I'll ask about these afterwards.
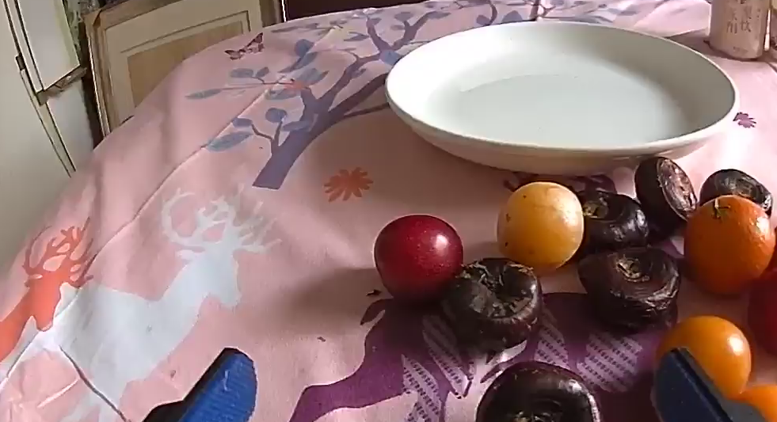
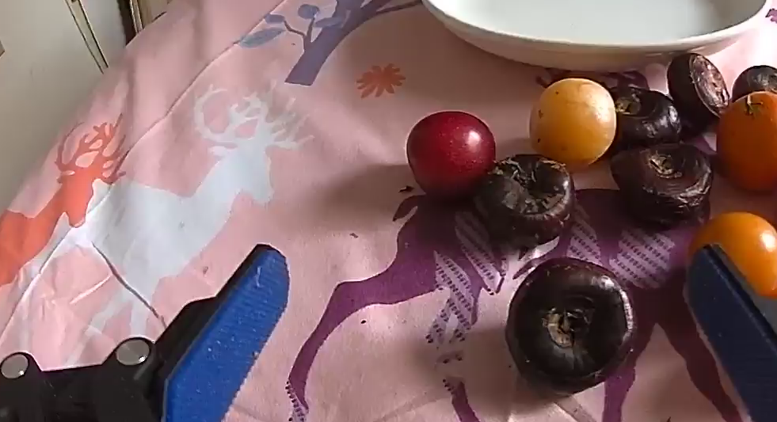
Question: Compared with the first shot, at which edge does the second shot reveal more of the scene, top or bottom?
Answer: bottom

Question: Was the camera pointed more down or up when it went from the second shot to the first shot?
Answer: up

